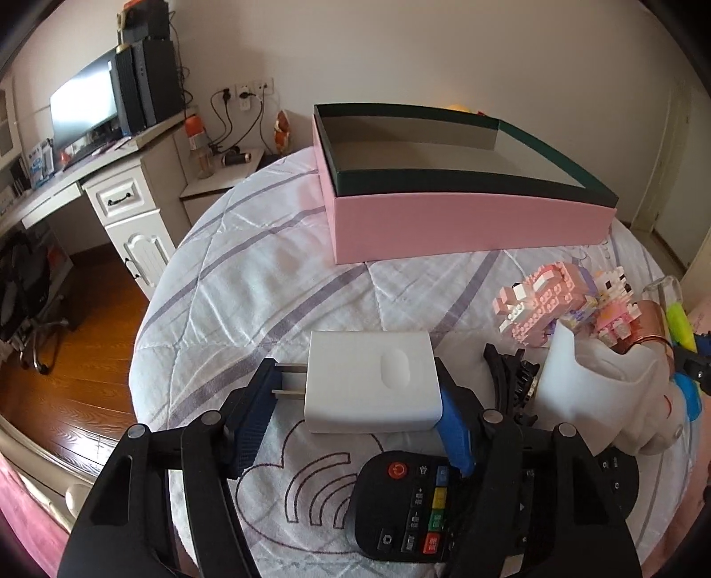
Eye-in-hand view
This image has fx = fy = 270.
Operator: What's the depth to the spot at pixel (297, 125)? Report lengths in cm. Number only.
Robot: 104.7
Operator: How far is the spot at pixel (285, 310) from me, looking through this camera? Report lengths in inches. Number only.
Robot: 5.3
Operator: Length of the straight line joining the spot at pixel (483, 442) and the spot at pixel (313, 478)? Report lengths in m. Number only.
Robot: 0.061
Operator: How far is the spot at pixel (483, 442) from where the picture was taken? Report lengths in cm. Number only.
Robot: 6.4
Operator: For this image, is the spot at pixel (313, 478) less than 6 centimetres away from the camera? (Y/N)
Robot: N
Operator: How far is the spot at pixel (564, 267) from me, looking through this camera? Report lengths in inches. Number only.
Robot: 3.8
